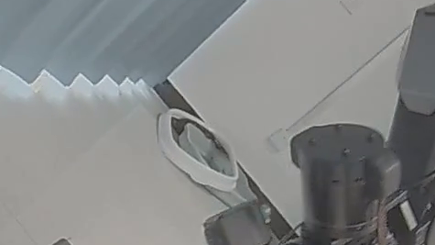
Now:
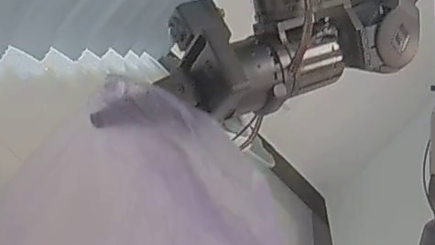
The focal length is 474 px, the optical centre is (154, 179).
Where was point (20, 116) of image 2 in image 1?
[3, 143]
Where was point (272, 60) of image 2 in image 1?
moved
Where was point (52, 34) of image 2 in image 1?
[46, 58]
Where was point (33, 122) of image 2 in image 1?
[15, 150]
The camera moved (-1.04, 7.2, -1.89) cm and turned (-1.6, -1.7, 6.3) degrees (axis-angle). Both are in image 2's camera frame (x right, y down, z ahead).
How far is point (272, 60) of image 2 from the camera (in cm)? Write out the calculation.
In image 1: it moved, so can't triangulate
Depth by eye: about 36.1 cm
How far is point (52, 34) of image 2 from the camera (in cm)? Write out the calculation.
In image 1: (46, 58)
Lens distortion: too large to triangulate
Depth by eye: about 122.1 cm
